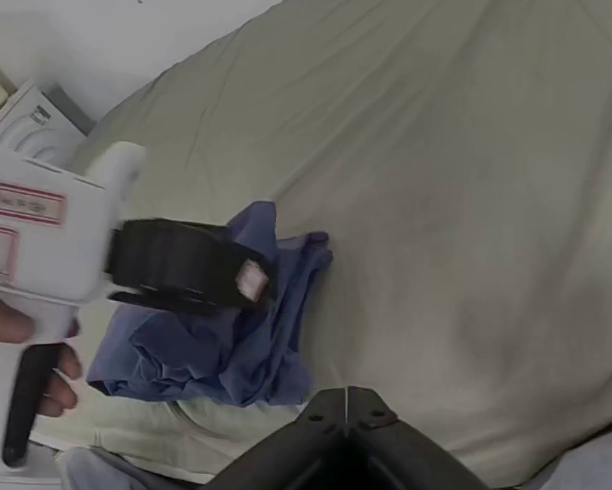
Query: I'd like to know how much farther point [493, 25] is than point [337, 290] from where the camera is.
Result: Seen from the camera, point [493, 25] lies further off than point [337, 290] by about 8 cm.
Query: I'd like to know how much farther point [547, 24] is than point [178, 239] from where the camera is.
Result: Seen from the camera, point [547, 24] lies further off than point [178, 239] by about 15 cm.
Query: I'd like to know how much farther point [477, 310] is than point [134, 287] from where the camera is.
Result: Seen from the camera, point [477, 310] lies further off than point [134, 287] by about 5 cm.
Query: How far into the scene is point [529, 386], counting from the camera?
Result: Seen from the camera, point [529, 386] lies at a depth of 21 cm.
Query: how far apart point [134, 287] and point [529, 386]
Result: Between point [134, 287] and point [529, 386], the distance is 23 cm.
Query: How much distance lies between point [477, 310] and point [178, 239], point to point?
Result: Straight-line distance, point [477, 310] to point [178, 239]: 19 cm.
